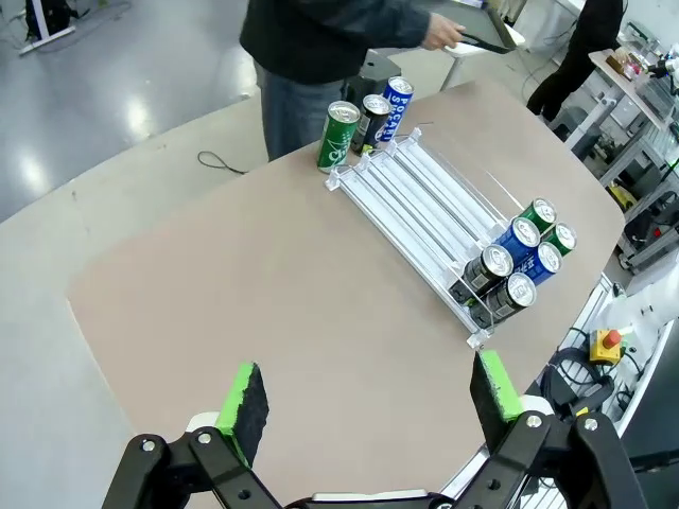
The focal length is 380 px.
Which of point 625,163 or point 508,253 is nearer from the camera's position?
point 508,253

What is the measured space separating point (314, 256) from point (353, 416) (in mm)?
251

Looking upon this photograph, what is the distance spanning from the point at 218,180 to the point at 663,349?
1.833 meters

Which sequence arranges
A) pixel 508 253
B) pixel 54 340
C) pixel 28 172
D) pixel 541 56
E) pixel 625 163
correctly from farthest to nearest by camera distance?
pixel 541 56 → pixel 625 163 → pixel 28 172 → pixel 54 340 → pixel 508 253

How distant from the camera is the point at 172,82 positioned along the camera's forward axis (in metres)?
1.928

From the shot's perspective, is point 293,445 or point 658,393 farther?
point 658,393

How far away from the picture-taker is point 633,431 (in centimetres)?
65.7

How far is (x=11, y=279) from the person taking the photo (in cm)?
122.9

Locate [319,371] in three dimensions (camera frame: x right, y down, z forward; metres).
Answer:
(-0.027, 0.158, 0.525)

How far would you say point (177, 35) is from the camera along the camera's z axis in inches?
84.92

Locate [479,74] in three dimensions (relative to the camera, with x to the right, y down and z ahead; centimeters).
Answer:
(107.1, -141.3, 258.2)

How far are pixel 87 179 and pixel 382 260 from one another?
5.223 feet

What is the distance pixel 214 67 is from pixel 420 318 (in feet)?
6.974

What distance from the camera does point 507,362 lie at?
0.596 m

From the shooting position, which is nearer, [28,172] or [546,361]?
[546,361]

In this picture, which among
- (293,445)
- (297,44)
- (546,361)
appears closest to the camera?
(293,445)

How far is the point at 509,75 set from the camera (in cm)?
272.0

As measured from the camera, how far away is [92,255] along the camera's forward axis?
1377 millimetres

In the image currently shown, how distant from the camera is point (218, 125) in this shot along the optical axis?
6.015 feet

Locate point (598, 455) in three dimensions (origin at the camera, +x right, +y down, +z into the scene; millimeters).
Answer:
(66, 50, 72)

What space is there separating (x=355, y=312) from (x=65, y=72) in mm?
2518

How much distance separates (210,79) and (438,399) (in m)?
2.127

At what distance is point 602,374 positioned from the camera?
774mm
